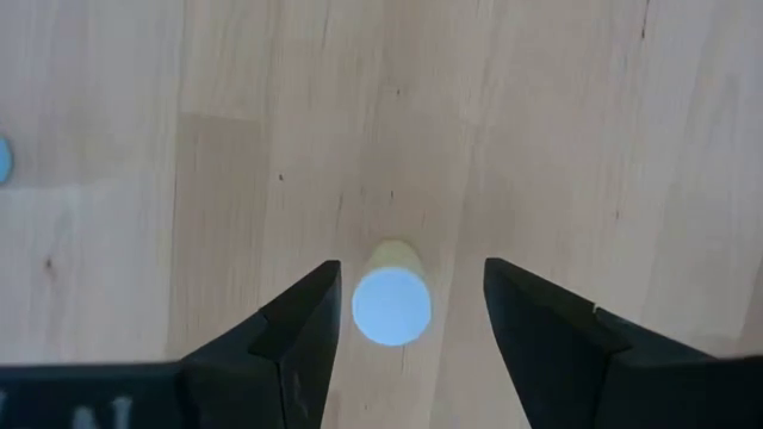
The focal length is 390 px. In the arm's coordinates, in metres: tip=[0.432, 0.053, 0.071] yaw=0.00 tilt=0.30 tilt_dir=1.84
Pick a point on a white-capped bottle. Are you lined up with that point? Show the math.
White-capped bottle: at (392, 305)
Going straight down, the gripper lands at: (415, 247)
Gap right in the picture ≈ -0.008 m
Gap up in the picture ≈ -0.012 m
Picture right, in the arm's axes = (cos(yaw), sin(yaw)) = (cos(0.00), sin(0.00)) = (1.000, 0.000)
Picture up, in the arm's axes = (-sin(yaw), cos(yaw)) = (0.000, 1.000)
Move = gap right · picture right + gap up · picture up = -0.008 · (1.000, 0.000) + (-0.012) · (0.000, 1.000) = (-0.008, -0.012) m
Goal = tip + move = (0.432, 0.053) + (-0.008, -0.012) = (0.424, 0.041) m
Distance to move = √((-0.008)² + (-0.012)²) = 0.014 m
Lined up (within 0.02 m)? 0.014 < 0.02, so yes
